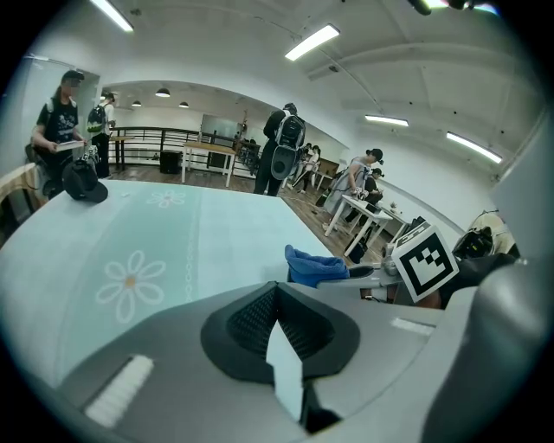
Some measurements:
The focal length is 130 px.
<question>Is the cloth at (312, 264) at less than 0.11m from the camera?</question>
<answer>No.</answer>
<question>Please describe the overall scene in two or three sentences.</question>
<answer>The photo shows a large white-walled room with long ceiling lights and a wooden floor, seen through a fisheye lens. In the foreground is a grey and black gripper by a table with a light blue-green floral cover, on which a dark cap and a blue fabric item can be seen. Several people, some wearing caps and backpacks, are standing around other tables in the background.</answer>
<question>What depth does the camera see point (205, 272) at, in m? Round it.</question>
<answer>0.24m.</answer>
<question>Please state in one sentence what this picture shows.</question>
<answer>A fisheye view shows a gripper in front of a table with a pale, flower-patterned cover, in a white room where several people stand near other tables.</answer>
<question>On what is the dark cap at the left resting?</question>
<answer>On the table with the floral cover</answer>
